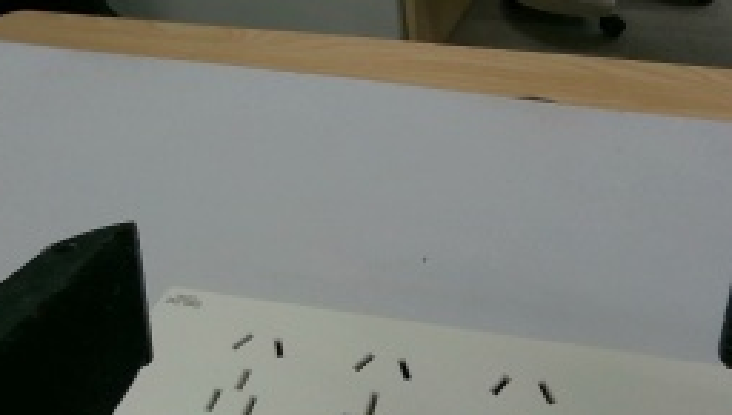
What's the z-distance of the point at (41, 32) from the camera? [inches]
roughly 22.4 in

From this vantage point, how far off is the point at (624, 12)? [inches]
roughly 67.4 in

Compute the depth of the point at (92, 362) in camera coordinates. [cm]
roughly 7.9 cm

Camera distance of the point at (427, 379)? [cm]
roughly 19.3 cm

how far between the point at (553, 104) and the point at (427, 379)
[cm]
roughly 20.7 cm

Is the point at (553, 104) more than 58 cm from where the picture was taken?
no

